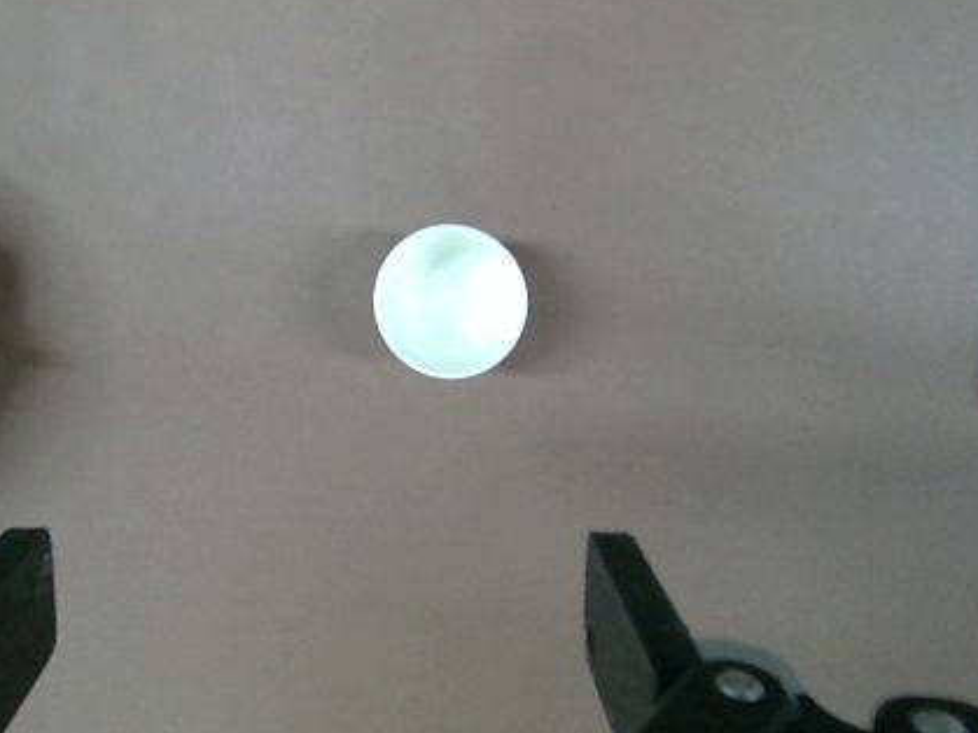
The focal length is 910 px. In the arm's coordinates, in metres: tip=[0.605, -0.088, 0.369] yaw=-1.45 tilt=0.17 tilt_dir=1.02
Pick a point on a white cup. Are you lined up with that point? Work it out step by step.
White cup: at (449, 288)
Going straight down, the gripper lands at: (434, 370)
Error right in the picture ≈ 0.008 m
Error up in the picture ≈ 0.040 m
Picture right, in the arm's axes = (cos(yaw), sin(yaw)) = (cos(-1.45), sin(-1.45)) = (0.121, -0.993)
Picture up, in the arm's axes = (-sin(yaw), cos(yaw)) = (0.993, 0.121)
Move = error right × picture right + error up × picture up = 0.008 × (0.121, -0.993) + 0.040 × (0.993, 0.121) = (0.041, -0.003) m
New position = tip + move = (0.605, -0.088) + (0.041, -0.003) = (0.646, -0.091) m
Length of the move = √(0.041² + (-0.003)²) = 0.041 m
Lined up (within 0.02 m)? 0.041 ≥ 0.02, so no
